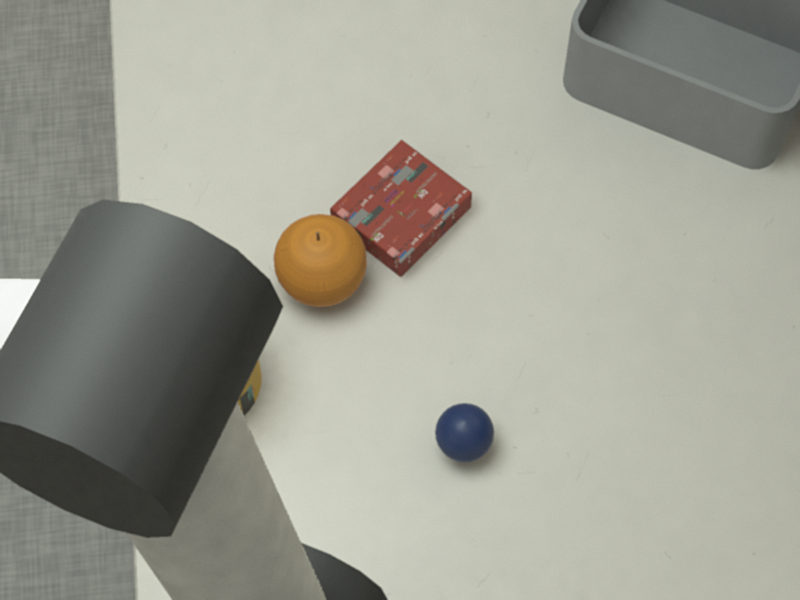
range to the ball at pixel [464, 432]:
3.9 ft.
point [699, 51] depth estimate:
4.5 ft.
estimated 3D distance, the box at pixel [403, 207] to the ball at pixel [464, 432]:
0.7 ft.
